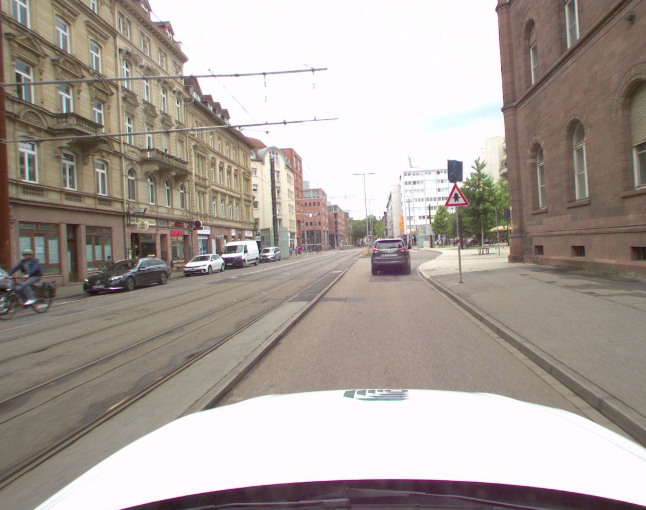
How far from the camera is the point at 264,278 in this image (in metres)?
20.2

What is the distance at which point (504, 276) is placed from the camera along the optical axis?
12.0 metres

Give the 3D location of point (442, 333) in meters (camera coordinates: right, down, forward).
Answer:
(2.01, 1.28, 6.40)

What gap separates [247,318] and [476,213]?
1031 inches

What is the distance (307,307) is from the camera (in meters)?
9.20

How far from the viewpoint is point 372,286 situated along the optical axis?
45.8ft

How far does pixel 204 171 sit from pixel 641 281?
38.3m

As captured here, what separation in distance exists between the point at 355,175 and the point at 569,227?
29.4 metres

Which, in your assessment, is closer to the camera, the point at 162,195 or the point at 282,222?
the point at 162,195

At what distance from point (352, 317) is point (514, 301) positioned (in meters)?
3.42

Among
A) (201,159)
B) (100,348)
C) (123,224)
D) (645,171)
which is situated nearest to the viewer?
(100,348)

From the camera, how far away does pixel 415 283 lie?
46.6 ft

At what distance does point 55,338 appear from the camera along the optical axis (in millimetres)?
7936

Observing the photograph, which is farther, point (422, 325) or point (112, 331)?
point (112, 331)

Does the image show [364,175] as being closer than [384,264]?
No

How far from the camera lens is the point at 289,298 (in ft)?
37.6

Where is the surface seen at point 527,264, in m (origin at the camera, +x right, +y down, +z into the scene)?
(8.55, 0.40, 15.55)

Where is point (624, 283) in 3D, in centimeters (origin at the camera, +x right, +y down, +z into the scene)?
(692, 64, 830)

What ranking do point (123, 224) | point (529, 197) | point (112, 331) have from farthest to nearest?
1. point (123, 224)
2. point (529, 197)
3. point (112, 331)

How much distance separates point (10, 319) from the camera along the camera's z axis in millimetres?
12154

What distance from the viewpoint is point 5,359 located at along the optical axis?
668 centimetres

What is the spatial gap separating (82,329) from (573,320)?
9170 mm

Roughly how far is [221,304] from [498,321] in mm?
7366
